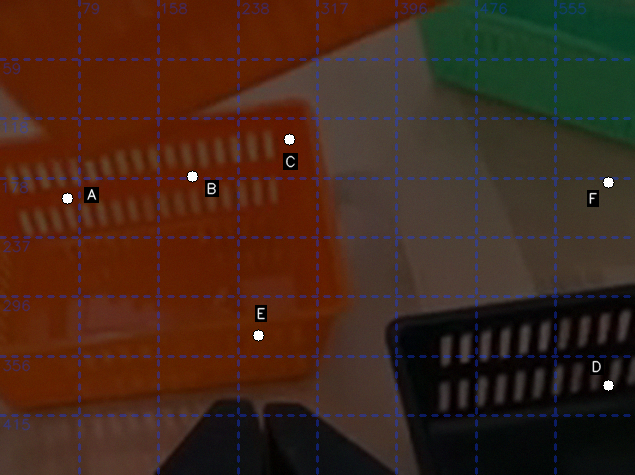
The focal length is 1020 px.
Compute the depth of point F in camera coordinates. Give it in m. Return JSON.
{"estimate_m": 0.470}
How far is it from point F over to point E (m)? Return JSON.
{"estimate_m": 0.189}
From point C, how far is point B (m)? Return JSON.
{"estimate_m": 0.047}
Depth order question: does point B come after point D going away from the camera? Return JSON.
{"estimate": true}
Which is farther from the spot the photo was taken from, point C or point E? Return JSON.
{"estimate": "point C"}
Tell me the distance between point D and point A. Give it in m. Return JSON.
{"estimate_m": 0.237}
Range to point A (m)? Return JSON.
{"estimate_m": 0.446}
